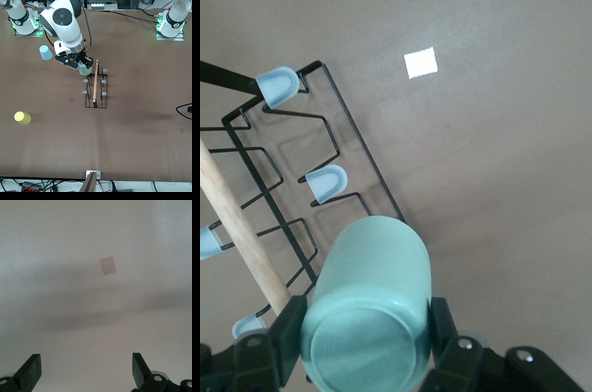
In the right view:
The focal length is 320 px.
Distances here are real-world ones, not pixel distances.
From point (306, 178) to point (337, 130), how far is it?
0.151 metres

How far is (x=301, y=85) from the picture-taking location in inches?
13.40

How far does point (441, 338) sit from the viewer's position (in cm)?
12.0

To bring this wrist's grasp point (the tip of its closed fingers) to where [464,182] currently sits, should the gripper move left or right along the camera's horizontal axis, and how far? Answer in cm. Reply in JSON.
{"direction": "right", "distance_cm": 8.8}

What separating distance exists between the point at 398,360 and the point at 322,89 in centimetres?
28.8

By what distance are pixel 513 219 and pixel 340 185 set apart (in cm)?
21.8

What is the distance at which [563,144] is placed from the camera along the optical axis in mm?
326

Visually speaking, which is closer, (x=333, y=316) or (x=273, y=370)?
(x=273, y=370)

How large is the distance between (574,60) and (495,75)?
0.250ft

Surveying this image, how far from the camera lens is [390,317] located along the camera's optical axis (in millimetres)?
128

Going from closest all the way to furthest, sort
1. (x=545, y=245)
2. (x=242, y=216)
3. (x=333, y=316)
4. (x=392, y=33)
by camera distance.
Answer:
(x=333, y=316), (x=242, y=216), (x=392, y=33), (x=545, y=245)

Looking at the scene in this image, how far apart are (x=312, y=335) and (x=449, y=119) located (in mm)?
262

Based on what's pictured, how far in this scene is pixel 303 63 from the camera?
335 millimetres

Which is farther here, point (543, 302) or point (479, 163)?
point (543, 302)

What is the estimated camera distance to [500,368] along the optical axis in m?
0.107

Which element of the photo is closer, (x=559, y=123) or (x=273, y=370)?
(x=273, y=370)

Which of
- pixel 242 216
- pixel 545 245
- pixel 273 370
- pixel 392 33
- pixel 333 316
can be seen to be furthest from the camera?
pixel 545 245

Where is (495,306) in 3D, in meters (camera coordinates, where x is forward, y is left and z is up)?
(0.369, -0.117, -0.129)

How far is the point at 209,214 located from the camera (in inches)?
15.01

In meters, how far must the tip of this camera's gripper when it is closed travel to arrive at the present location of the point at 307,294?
0.249

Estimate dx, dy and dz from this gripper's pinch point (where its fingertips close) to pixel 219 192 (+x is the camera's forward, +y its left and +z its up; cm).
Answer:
(2.1, 9.1, 6.3)

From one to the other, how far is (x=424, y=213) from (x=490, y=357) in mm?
246

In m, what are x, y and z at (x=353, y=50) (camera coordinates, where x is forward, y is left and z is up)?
(0.328, 0.044, 0.152)

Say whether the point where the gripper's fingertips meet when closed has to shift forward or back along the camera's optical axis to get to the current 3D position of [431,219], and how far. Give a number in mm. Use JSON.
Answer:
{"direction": "forward", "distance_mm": 193}

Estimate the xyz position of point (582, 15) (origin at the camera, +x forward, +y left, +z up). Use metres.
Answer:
(0.302, -0.178, 0.172)

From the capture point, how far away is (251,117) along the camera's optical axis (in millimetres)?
352

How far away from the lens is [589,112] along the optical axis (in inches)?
12.52
